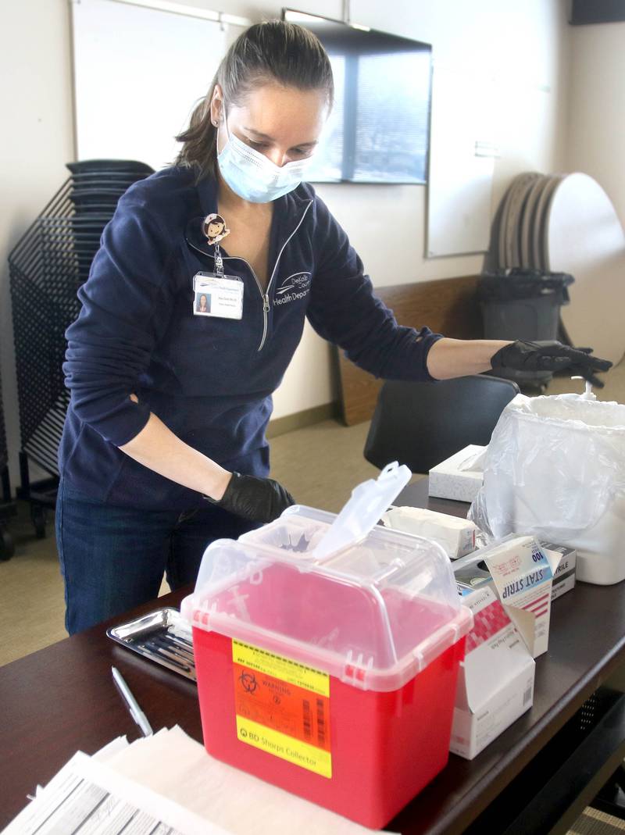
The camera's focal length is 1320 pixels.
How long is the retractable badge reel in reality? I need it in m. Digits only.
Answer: 0.15
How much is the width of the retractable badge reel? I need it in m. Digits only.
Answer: 0.07
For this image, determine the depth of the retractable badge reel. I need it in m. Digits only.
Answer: 1.87
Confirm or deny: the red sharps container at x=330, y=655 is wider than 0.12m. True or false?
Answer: true
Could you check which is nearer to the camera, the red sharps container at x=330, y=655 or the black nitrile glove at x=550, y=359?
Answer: red sharps container
